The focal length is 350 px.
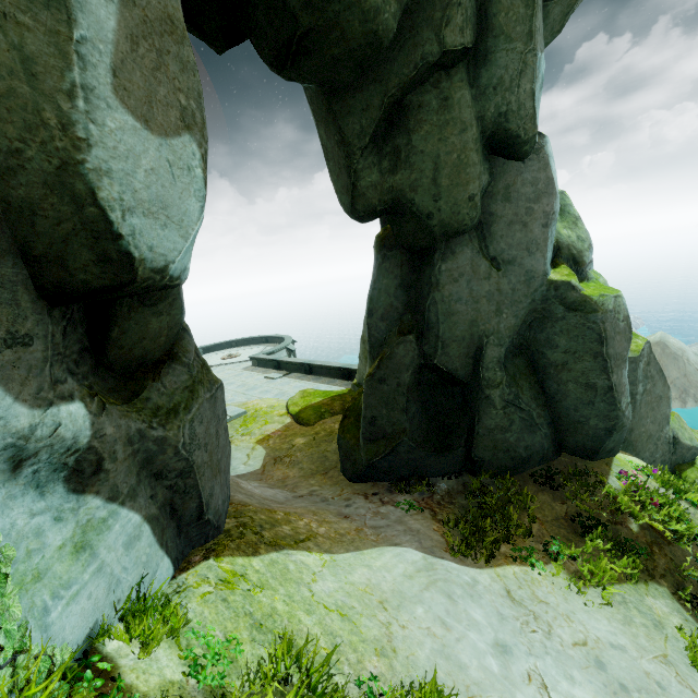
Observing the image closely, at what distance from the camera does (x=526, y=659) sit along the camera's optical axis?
15.8 ft

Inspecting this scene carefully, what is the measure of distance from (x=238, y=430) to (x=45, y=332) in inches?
507

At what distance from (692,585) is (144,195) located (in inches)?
417

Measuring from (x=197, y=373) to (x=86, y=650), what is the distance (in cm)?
303

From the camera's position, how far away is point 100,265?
2.72 metres

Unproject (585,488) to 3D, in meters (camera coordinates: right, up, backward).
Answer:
(5.31, -3.13, -7.85)

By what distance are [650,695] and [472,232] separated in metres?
8.01

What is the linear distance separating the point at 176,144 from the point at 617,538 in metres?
9.90

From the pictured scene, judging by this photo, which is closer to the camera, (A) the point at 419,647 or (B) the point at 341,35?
(A) the point at 419,647

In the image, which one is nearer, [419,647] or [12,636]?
[12,636]

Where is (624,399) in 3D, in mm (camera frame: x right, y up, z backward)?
(6368, -1173, -8070)

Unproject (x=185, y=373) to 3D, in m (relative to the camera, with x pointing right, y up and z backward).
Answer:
(-2.23, -0.34, -4.77)

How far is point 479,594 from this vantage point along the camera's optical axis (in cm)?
570

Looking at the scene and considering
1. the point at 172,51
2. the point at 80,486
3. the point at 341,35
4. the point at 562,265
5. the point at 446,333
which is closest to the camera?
the point at 172,51

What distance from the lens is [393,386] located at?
8.83m

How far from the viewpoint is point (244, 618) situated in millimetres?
3846

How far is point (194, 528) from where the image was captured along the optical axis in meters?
4.60

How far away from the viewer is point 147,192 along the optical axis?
9.26ft

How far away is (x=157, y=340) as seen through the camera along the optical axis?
435 centimetres

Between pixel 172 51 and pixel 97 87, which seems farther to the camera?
pixel 172 51

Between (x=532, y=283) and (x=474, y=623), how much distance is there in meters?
6.71

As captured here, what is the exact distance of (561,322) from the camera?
8086 millimetres

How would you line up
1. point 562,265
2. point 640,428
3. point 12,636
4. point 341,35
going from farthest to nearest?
point 640,428, point 562,265, point 341,35, point 12,636
